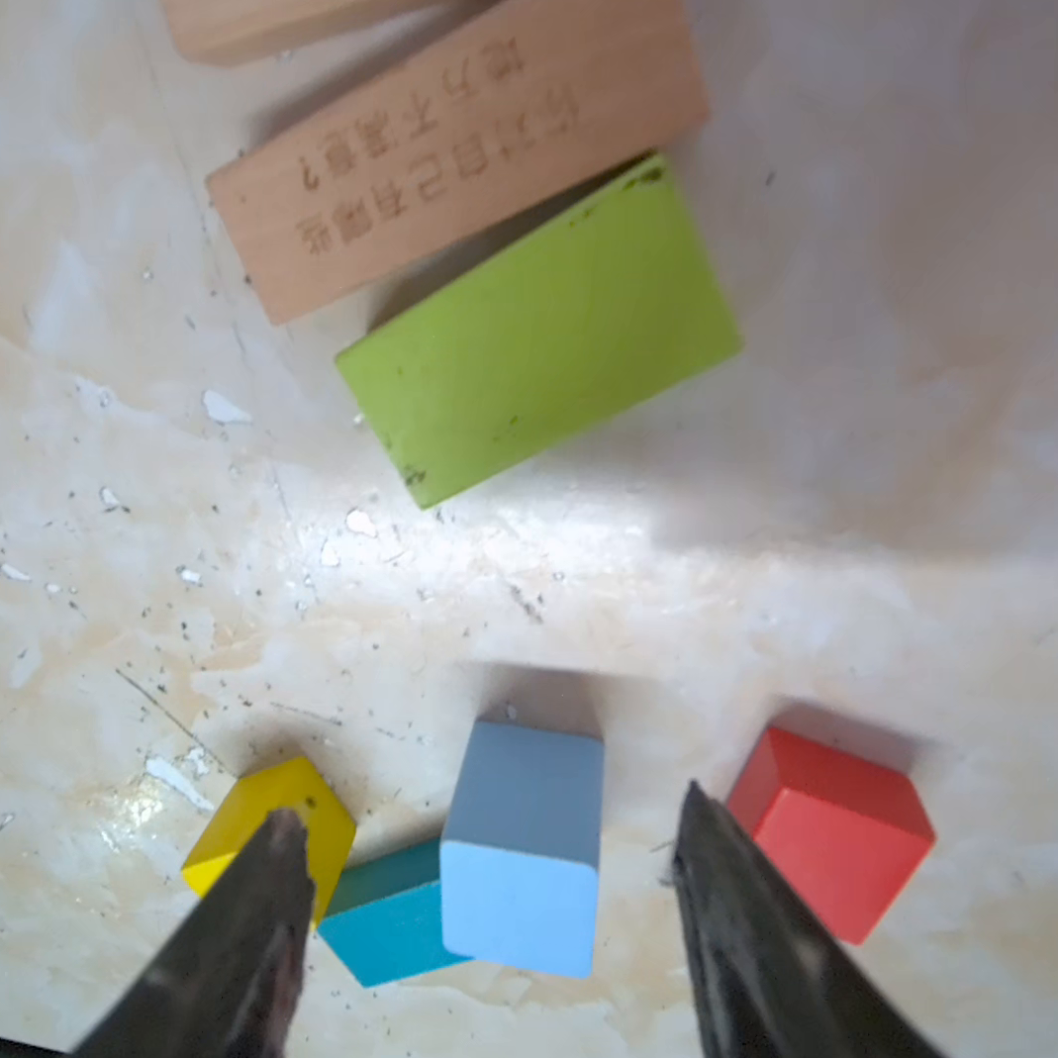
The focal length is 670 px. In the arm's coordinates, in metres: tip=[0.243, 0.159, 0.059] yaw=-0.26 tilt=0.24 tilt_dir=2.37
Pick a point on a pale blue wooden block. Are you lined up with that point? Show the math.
Pale blue wooden block: pixel (526, 809)
Where the gripper would land: (549, 640)
Gap right in the picture ≈ -0.001 m
Gap up in the picture ≈ -0.022 m
Picture right, in the arm's axes = (cos(yaw), sin(yaw)) = (cos(-0.26), sin(-0.26)) = (0.966, -0.257)
Picture up, in the arm's axes = (-sin(yaw), cos(yaw)) = (0.257, 0.966)
Move = gap right × picture right + gap up × picture up = -0.001 × (0.966, -0.257) + (-0.022) × (0.257, 0.966) = (-0.007, -0.021) m
Target = tip + move = (0.243, 0.159) + (-0.007, -0.021) = (0.236, 0.138) m
Distance to move = √((-0.007)² + (-0.021)²) = 0.022 m
Lined up (within 0.02 m)? 0.022 ≥ 0.02, so no
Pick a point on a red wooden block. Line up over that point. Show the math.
Red wooden block: pixel (828, 813)
Where the gripper would land: (549, 640)
Gap right in the picture ≈ 0.056 m
Gap up in the picture ≈ -0.018 m
Picture right, in the arm's axes = (cos(yaw), sin(yaw)) = (cos(-0.26), sin(-0.26)) = (0.966, -0.257)
Picture up, in the arm's axes = (-sin(yaw), cos(yaw)) = (0.257, 0.966)
Move = gap right × picture right + gap up × picture up = 0.056 × (0.966, -0.257) + (-0.018) × (0.257, 0.966) = (0.049, -0.032) m
Target = tip + move = (0.243, 0.159) + (0.049, -0.032) = (0.292, 0.127) m
Distance to move = √(0.049² + (-0.032)²) = 0.059 m
Lined up to begin with (within 0.02 m)? 0.059 ≥ 0.02, so no
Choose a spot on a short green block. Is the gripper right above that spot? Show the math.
Short green block: pixel (591, 314)
Where the gripper would land: (549, 640)
Gap right in the picture ≈ 0.006 m
Gap up in the picture ≈ 0.066 m
Picture right, in the arm's axes = (cos(yaw), sin(yaw)) = (cos(-0.26), sin(-0.26)) = (0.966, -0.257)
Picture up, in the arm's axes = (-sin(yaw), cos(yaw)) = (0.257, 0.966)
Move = gap right × picture right + gap up × picture up = 0.006 × (0.966, -0.257) + 0.066 × (0.257, 0.966) = (0.023, 0.062) m
Target = tip + move = (0.243, 0.159) + (0.023, 0.062) = (0.266, 0.221) m
Distance to move = √(0.023² + 0.062²) = 0.066 m
Lined up (within 0.02 m)? 0.066 ≥ 0.02, so no
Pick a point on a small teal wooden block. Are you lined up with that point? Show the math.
Small teal wooden block: pixel (380, 927)
Where the gripper would land: (549, 640)
Gap right in the picture ≈ -0.038 m
Gap up in the picture ≈ -0.075 m
Picture right, in the arm's axes = (cos(yaw), sin(yaw)) = (cos(-0.26), sin(-0.26)) = (0.966, -0.257)
Picture up, in the arm's axes = (-sin(yaw), cos(yaw)) = (0.257, 0.966)
Move = gap right × picture right + gap up × picture up = -0.038 × (0.966, -0.257) + (-0.075) × (0.257, 0.966) = (-0.056, -0.063) m
Target = tip + move = (0.243, 0.159) + (-0.056, -0.063) = (0.187, 0.096) m
Distance to move = √((-0.056)² + (-0.063)²) = 0.084 m
Lined up (within 0.02 m)? 0.084 ≥ 0.02, so no
